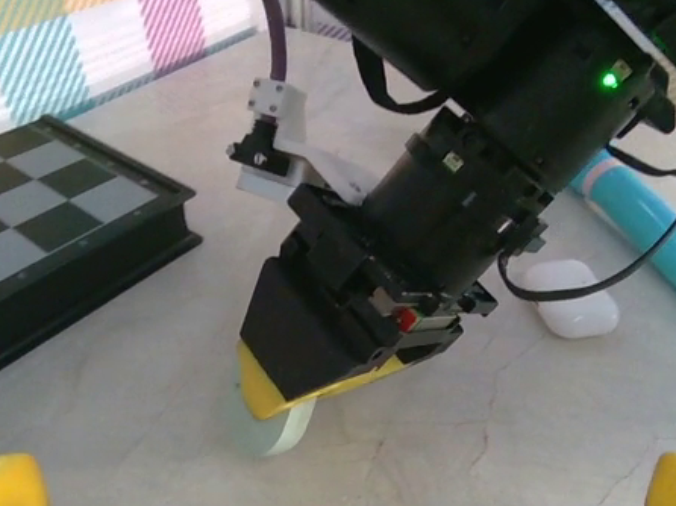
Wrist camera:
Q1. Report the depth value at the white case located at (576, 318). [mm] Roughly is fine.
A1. 349 mm.

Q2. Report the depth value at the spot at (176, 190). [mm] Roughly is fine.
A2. 401 mm.

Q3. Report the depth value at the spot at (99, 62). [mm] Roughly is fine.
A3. 618 mm.

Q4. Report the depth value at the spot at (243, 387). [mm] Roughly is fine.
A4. 257 mm.

